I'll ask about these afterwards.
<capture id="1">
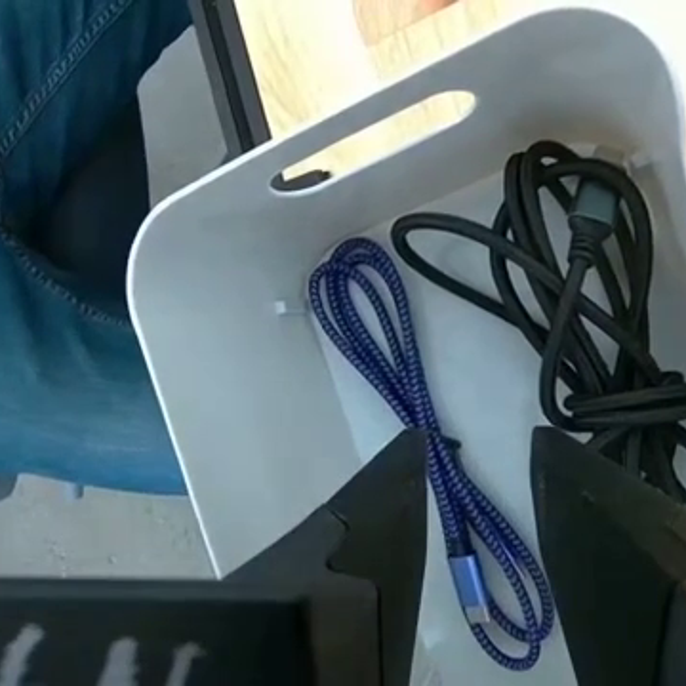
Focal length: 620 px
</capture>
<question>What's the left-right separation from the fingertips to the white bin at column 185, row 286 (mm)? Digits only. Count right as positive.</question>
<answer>-74</answer>
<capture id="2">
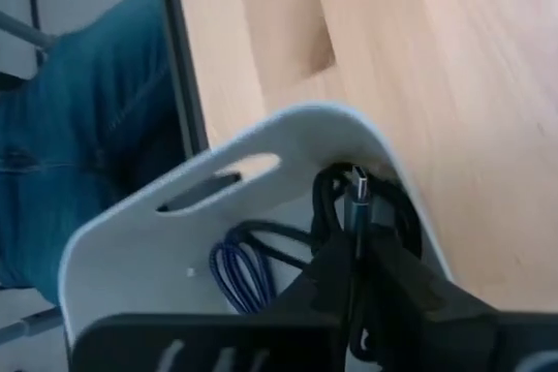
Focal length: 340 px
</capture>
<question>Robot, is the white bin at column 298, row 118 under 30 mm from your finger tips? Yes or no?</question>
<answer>No.</answer>
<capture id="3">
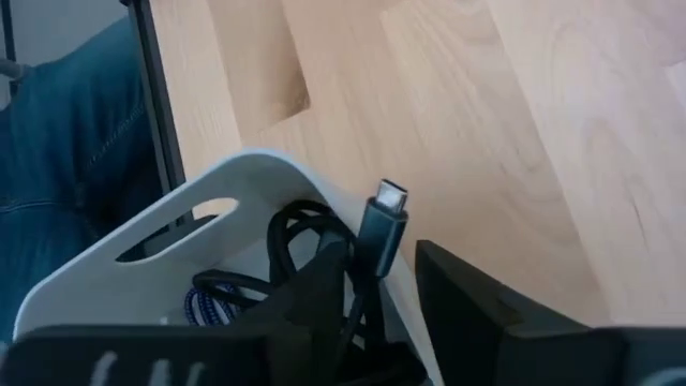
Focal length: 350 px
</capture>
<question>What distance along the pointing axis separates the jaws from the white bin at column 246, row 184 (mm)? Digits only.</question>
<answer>12</answer>
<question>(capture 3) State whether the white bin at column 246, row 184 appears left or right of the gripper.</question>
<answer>left</answer>
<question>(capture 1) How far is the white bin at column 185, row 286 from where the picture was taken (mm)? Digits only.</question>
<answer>167</answer>
